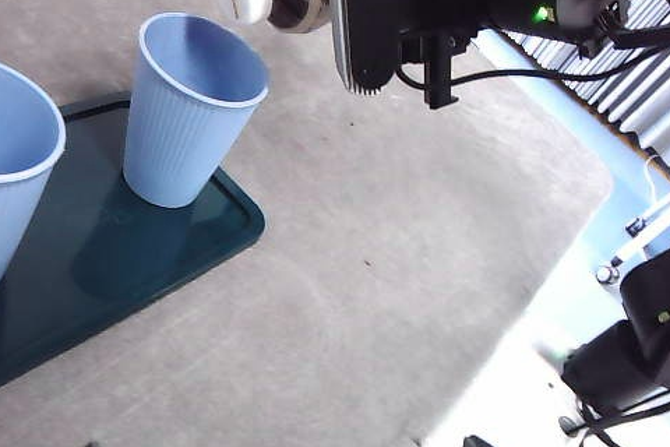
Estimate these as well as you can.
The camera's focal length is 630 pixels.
In the real world, how long is the blue cup located at (193,115)? No need to be exact.
Answer:
That's around 123 mm.
Give your best guess for how wide the blue cup located at (193,115) is. No need to be exact.
Answer:
Looks like 74 mm.
Length of the straight line joining the tray located at (102,252) and the blue cup located at (193,115)? No need to be exact.
Answer:
My estimate is 106 mm.
